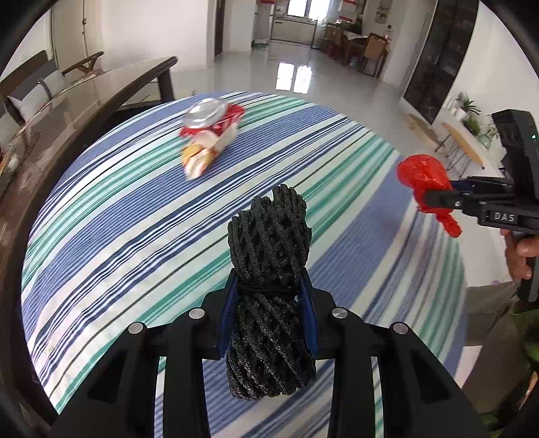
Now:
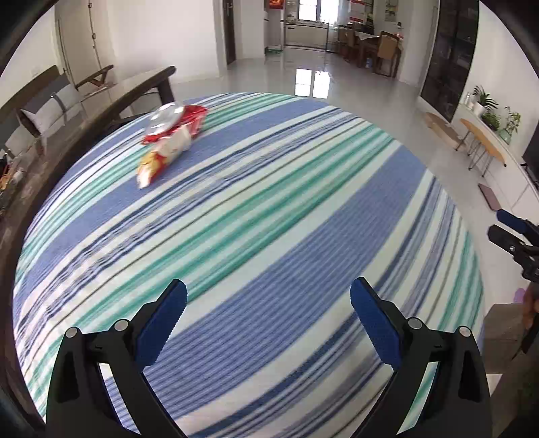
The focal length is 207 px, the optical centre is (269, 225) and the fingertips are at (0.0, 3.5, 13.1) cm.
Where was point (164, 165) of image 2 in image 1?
[214, 158]
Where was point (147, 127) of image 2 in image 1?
[187, 120]
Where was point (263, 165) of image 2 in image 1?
[302, 167]
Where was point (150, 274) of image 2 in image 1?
[225, 261]
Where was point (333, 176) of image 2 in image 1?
[355, 180]
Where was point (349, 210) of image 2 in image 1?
[366, 215]
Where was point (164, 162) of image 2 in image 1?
[215, 156]
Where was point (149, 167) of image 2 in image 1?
[201, 160]
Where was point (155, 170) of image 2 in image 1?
[208, 163]
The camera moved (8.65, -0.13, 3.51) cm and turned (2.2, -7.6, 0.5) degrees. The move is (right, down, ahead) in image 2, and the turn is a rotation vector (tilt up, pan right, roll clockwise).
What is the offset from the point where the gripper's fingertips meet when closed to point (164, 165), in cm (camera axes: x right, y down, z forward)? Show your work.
Same point in image 1: (214, 158)
Lens distortion: too large to triangulate
Depth ≈ 21.1 cm
Right of the camera ≈ -12.1 cm
Down from the camera ≈ -7.0 cm
From the fingertips = (right, down, depth) − fingertips = (-12.1, -7.0, 21.1) − (0.0, 3.5, 13.1) = (-12.1, -10.5, 8.0) cm
Is that point where the fingertips would close? no
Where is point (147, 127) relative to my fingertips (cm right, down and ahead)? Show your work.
Same point in image 1: (187, 120)
Lens distortion: too large to triangulate
Depth ≈ 22.1 cm
Right of the camera ≈ -16.5 cm
Down from the camera ≈ -13.3 cm
From the fingertips = (right, down, depth) − fingertips = (-16.5, -13.3, 22.1) − (0.0, 3.5, 13.1) = (-16.5, -16.8, 9.0) cm
Is that point where the fingertips would close? no
